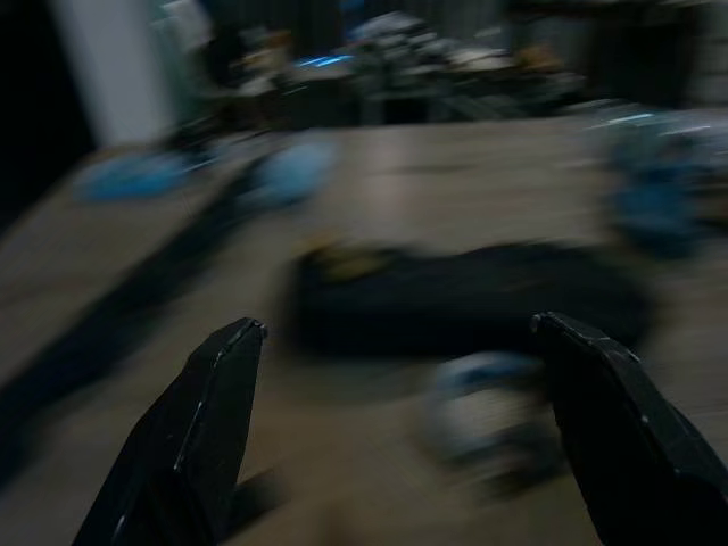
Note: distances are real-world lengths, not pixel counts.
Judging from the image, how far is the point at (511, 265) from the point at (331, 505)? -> Roughly 6 in.
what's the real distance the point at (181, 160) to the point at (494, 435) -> Roughly 17 in.
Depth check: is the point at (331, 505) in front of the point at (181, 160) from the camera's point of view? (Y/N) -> Y.
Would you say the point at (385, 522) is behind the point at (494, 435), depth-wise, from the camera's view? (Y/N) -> N.
